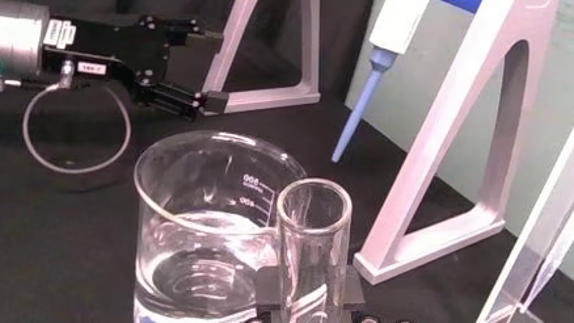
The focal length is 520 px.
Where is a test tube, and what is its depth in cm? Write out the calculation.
Position in the image: (315, 206)
Opposite edges: (281, 282), (344, 282)
Apparent size = 344 - 281 = 63 px
Physical size ~ 1.6 cm
Distance = focal length * physical size / apparent size = 520 * 1.6 / 63 = 13.2 cm
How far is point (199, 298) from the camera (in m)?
0.264
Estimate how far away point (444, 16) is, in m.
0.894
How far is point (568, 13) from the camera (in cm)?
71.2
